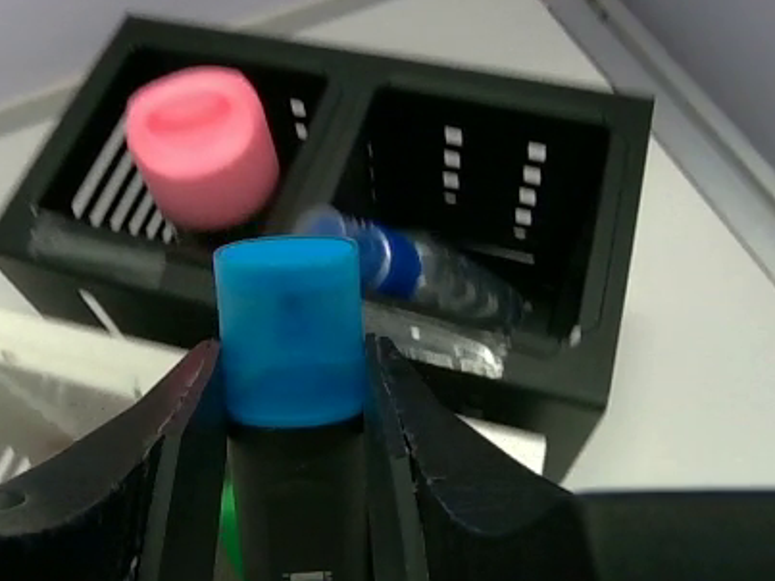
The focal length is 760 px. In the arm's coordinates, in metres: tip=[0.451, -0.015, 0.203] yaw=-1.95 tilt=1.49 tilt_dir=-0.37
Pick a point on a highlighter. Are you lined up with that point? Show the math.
Highlighter: pixel (287, 289)
Where the gripper would land if lowered straight down: (296, 359)
Offset right in the picture: about 0.003 m
Offset up in the picture: about -0.001 m
Picture right, in the arm's axes = (cos(yaw), sin(yaw)) = (cos(-1.95), sin(-1.95)) = (-0.370, -0.929)
Picture up, in the arm's axes = (-sin(yaw), cos(yaw)) = (0.929, -0.370)
Move = offset right * picture right + offset up * picture up = 0.003 * (-0.370, -0.929) + (-0.001) * (0.929, -0.370) = (-0.002, -0.002) m
New position = tip + move = (0.451, -0.015) + (-0.002, -0.002) = (0.449, -0.017) m
Distance to move = sqrt((-0.002)^2 + (-0.002)^2) = 0.003 m
Lined up (within 0.02 m)? 0.003 < 0.02, so yes
